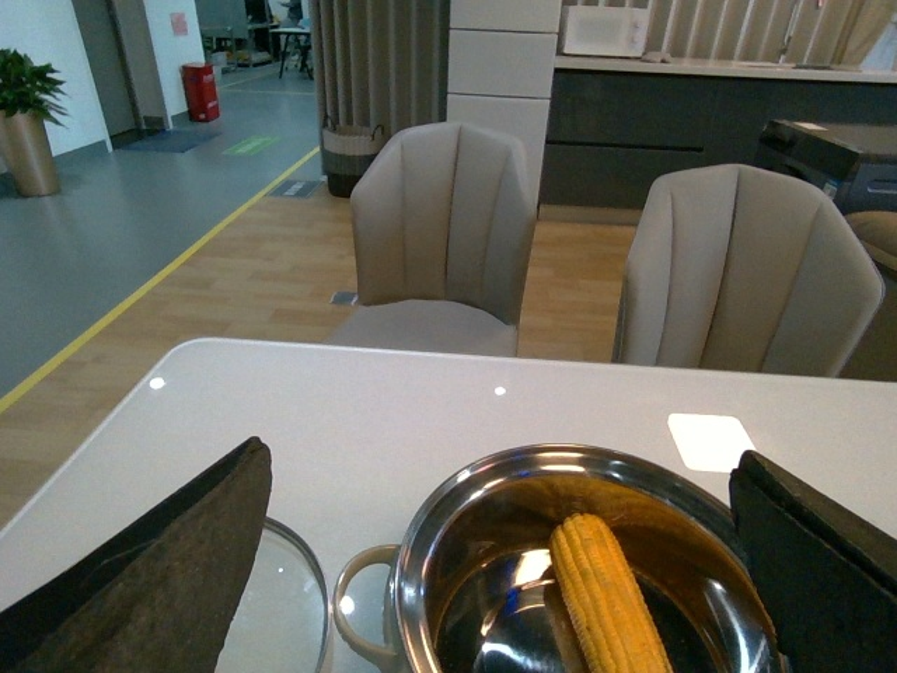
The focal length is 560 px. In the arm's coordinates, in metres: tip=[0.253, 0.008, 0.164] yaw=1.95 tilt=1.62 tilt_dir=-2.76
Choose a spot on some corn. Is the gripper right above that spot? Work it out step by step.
Corn: pixel (611, 620)
Where the gripper would land: below the image
Offset right in the image ≈ 0.105 m
Offset up in the image ≈ 0.157 m
Image right, in the arm's axes = (cos(yaw), sin(yaw)) = (cos(1.95), sin(1.95)) = (-0.370, 0.929)
Image up, in the arm's axes = (-sin(yaw), cos(yaw)) = (-0.929, -0.370)
Move = offset right × image right + offset up × image up = 0.105 × (-0.370, 0.929) + 0.157 × (-0.929, -0.370) = (-0.185, 0.039) m
Goal = tip + move = (0.253, 0.008) + (-0.185, 0.039) = (0.068, 0.047) m
Length of the move = √((-0.185)² + 0.039²) = 0.189 m
Lined up (within 0.02 m)? 0.189 ≥ 0.02, so no
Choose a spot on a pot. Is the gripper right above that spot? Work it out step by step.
Pot: pixel (474, 603)
Where the gripper would land: below the image
Offset right in the image ≈ 0.019 m
Offset up in the image ≈ 0.194 m
Image right, in the arm's axes = (cos(yaw), sin(yaw)) = (cos(1.95), sin(1.95)) = (-0.370, 0.929)
Image up, in the arm's axes = (-sin(yaw), cos(yaw)) = (-0.929, -0.370)
Move = offset right × image right + offset up × image up = 0.019 × (-0.370, 0.929) + 0.194 × (-0.929, -0.370) = (-0.187, -0.054) m
Goal = tip + move = (0.253, 0.008) + (-0.187, -0.054) = (0.066, -0.046) m
Length of the move = √((-0.187)² + (-0.054)²) = 0.195 m
Lined up (within 0.02 m)? 0.195 ≥ 0.02, so no
